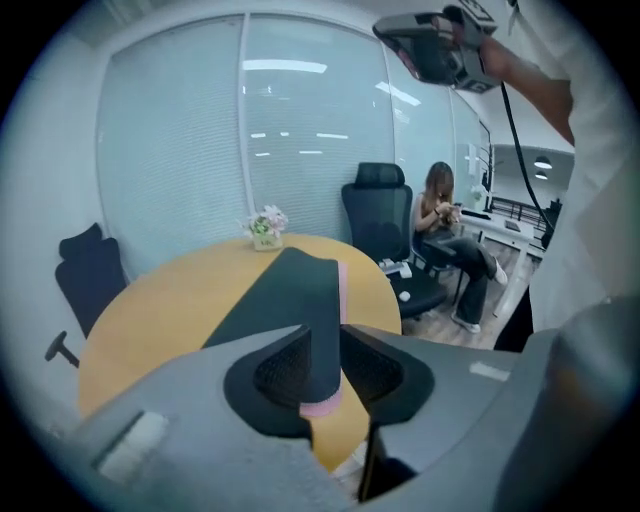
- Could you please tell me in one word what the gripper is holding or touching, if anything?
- Cloth
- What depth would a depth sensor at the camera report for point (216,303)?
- 32.9 centimetres.
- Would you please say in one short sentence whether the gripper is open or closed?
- The gripper is partly closed, with its jaws close together.
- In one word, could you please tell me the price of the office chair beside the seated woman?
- Unknown
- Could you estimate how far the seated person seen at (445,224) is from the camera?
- 108.0 centimetres.
